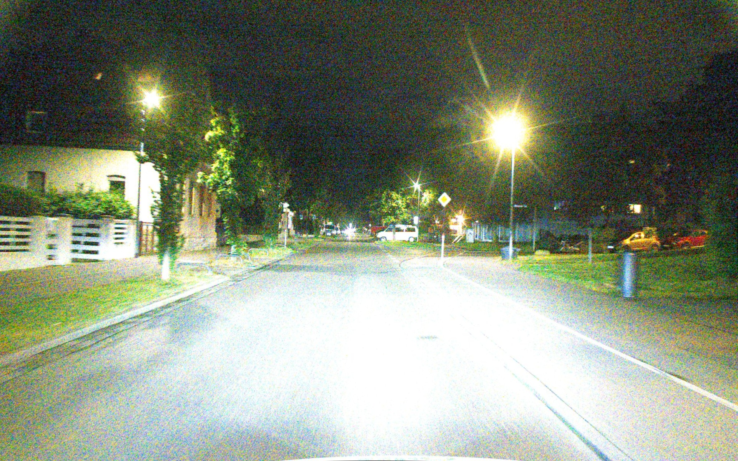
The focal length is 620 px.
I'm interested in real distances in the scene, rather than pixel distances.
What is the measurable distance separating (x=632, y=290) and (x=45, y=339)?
12323mm

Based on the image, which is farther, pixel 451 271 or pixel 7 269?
pixel 451 271

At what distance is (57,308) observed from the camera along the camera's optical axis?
10.4 metres

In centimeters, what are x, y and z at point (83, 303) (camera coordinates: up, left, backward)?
(-133, 533, -1134)

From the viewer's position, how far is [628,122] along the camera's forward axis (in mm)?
48483

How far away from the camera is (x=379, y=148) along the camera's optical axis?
2810 inches

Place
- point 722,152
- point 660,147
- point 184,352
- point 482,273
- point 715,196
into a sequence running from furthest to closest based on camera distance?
point 660,147 > point 482,273 > point 722,152 > point 715,196 > point 184,352

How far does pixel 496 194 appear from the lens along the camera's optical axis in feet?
166

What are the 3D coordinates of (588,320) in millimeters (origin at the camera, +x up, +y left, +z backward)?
(-1554, -3712, -10777)

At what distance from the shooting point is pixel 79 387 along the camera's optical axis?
5.94 metres

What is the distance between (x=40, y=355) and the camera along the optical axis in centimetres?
726

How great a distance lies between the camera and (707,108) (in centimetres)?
2456

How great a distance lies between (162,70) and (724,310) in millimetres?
13510

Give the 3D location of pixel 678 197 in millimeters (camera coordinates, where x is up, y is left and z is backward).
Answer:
(2391, -25729, -52631)

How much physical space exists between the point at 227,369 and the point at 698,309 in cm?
1016

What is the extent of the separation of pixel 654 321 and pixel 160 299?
30.5 feet

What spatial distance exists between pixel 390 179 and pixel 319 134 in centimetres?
2617

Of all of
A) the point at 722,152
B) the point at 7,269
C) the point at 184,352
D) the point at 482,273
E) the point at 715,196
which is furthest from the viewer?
the point at 482,273

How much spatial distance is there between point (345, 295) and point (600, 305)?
18.5ft

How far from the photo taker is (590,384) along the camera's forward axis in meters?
6.08

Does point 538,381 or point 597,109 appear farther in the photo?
point 597,109

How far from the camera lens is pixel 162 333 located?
29.4ft
